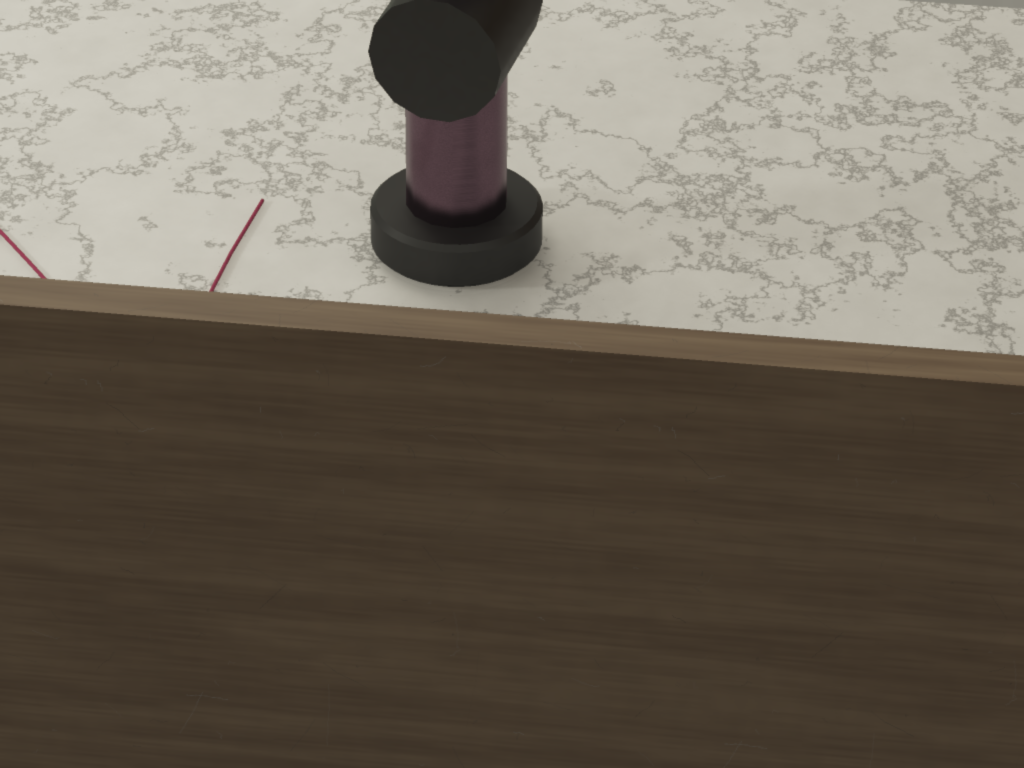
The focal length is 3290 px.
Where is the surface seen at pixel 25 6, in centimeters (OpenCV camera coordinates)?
(-38.6, -29.9, 261.2)

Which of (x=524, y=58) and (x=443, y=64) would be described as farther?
(x=524, y=58)

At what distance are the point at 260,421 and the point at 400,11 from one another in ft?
3.08

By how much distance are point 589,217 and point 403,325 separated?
111.8cm

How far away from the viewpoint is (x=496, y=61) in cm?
218.3

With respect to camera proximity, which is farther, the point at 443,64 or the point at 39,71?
the point at 39,71

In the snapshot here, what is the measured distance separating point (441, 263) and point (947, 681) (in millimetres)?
1008

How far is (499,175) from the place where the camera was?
2.28m

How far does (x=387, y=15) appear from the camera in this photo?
2.19 meters

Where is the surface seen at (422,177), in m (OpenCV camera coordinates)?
(-0.062, -0.143, 2.276)

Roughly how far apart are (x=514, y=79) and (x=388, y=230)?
0.28 meters

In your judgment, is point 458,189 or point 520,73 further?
point 520,73

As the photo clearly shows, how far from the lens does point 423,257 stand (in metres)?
2.28

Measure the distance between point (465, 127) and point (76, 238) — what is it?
0.30m

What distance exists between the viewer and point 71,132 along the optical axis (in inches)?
96.68

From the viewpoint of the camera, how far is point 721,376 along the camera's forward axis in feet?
4.08

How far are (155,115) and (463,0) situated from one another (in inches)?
15.11

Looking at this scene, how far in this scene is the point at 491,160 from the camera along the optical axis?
2.27m

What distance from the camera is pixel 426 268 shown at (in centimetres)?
228.2

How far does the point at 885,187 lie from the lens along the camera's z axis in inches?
94.63

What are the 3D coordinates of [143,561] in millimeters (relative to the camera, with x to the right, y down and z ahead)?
(-149, 72, 1331)
